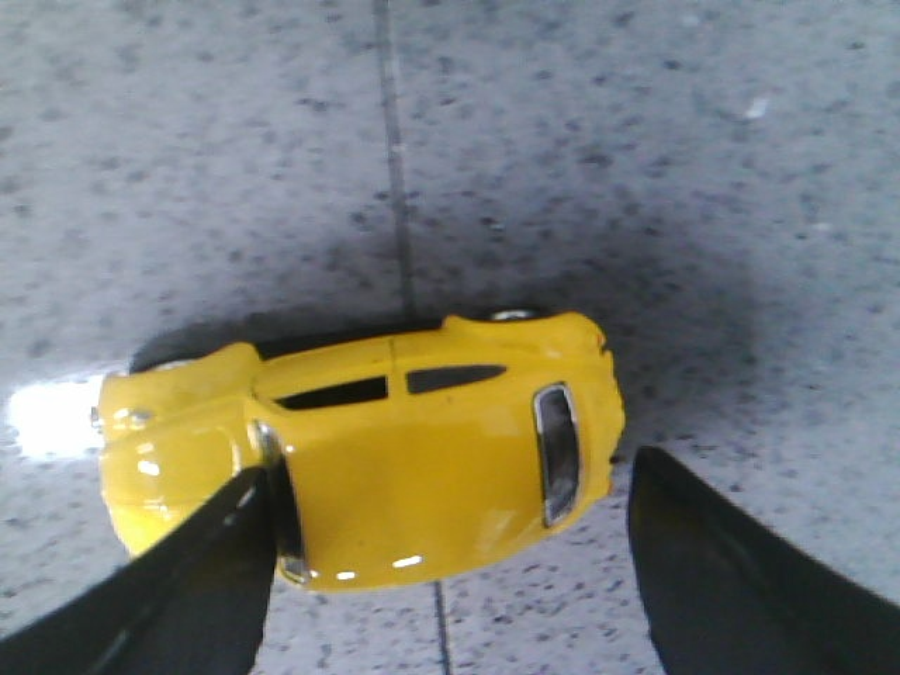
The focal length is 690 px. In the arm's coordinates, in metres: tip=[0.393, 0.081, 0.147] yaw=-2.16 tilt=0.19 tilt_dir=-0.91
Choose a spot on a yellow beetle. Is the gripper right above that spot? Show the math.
Yellow beetle: at (442, 449)
Going straight down, the gripper lands at: (463, 511)
Error right in the image ≈ -0.003 m
Error up in the image ≈ 0.011 m
Image right, in the arm's axes = (cos(yaw), sin(yaw)) = (cos(-2.16), sin(-2.16)) = (-0.556, -0.831)
Image up, in the arm's axes = (-sin(yaw), cos(yaw)) = (0.831, -0.556)
Move = error right · image right + error up · image up = -0.003 · (-0.556, -0.831) + 0.011 · (0.831, -0.556) = (0.011, -0.004) m
Goal = tip + move = (0.393, 0.081) + (0.011, -0.004) = (0.404, 0.077) m
Length of the move = √(0.011² + (-0.004)²) = 0.012 m
Lined up (within 0.02 m)? 0.012 < 0.02, so yes
